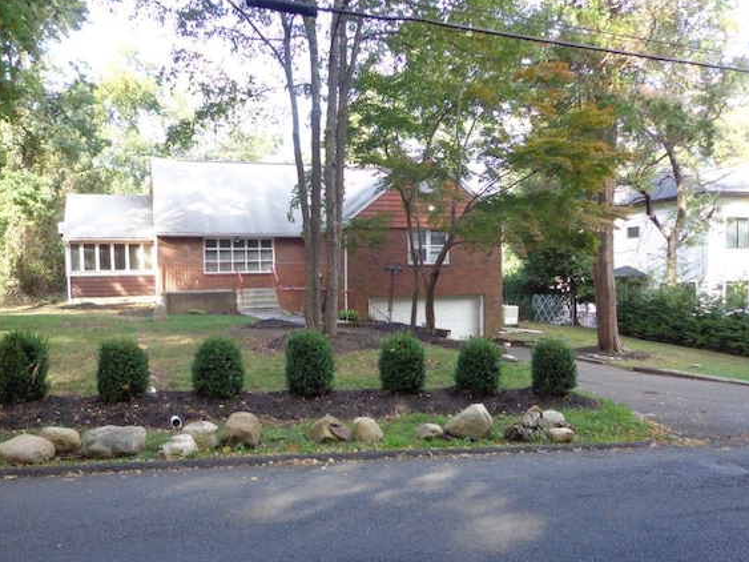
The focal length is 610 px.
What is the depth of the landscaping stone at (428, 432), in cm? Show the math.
Endpoints: (416, 434), (443, 429)
Real span ≈ 33.8 cm
Span in pixels = √((443 - 416)² + (434 - 429)²) = 27 px
Depth = focal length × real span / span in pixels = 610 × 33.8 / 27 = 763.6 cm
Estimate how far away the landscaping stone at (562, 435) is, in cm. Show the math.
Endpoints: (546, 434), (575, 434)
Real span ≈ 35.7 cm
Span in pixels = 575 - 546 = 29 px
Depth = focal length × real span / span in pixels = 610 × 35.7 / 29 = 750.9 cm
